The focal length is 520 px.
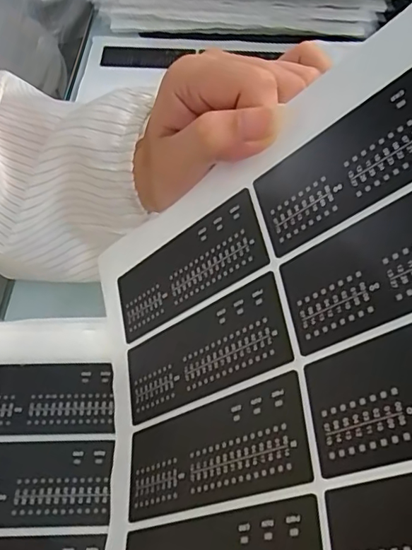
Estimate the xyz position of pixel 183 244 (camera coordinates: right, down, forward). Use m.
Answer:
(-0.011, -0.014, 0.239)

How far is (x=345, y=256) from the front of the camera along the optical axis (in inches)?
7.00

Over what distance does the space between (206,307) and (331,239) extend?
0.212 feet

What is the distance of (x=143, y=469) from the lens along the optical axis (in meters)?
0.225

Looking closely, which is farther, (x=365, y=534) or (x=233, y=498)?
(x=233, y=498)

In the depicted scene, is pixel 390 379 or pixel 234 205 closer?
pixel 390 379

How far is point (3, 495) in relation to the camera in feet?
0.771

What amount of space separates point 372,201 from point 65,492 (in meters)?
0.181

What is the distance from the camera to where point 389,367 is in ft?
0.519

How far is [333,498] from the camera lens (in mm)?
158

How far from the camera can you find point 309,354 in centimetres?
18.1

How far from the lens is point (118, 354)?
0.263 metres

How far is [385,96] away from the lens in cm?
17.5

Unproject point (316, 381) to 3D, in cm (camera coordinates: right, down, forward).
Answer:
(3.7, 3.5, 17.6)

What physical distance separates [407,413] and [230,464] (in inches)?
2.73

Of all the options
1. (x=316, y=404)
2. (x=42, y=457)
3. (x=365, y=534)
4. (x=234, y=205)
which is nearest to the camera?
(x=365, y=534)

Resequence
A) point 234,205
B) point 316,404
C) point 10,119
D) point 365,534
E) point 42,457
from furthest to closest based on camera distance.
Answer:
point 10,119 → point 42,457 → point 234,205 → point 316,404 → point 365,534

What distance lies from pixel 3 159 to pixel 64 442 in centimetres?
18.6

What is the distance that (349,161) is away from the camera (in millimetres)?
181

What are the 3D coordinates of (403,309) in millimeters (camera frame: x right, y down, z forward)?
(60, 10, 160)

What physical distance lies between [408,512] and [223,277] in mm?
108

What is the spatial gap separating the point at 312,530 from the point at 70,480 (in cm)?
12.4
